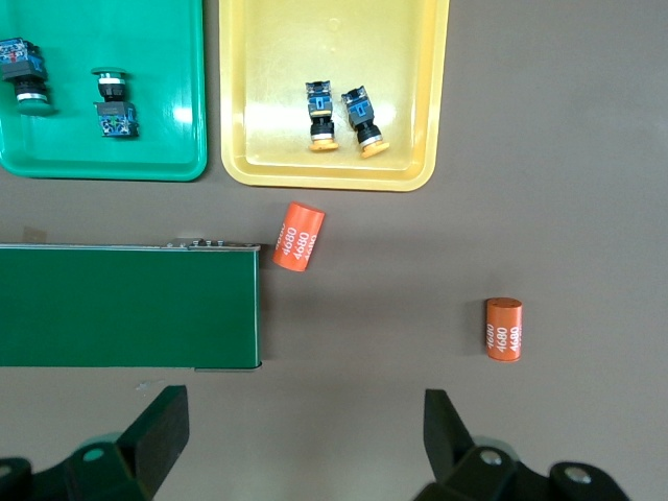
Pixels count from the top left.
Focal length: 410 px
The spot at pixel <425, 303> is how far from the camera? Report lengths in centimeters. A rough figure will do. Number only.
57
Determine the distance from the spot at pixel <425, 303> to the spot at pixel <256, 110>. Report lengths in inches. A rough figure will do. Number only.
14
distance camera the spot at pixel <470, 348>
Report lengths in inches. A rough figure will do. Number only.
23
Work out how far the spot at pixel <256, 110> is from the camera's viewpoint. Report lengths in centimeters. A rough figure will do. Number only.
51
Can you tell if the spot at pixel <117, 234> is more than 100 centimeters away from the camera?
no
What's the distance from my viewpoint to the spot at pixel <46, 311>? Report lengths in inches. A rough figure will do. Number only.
19
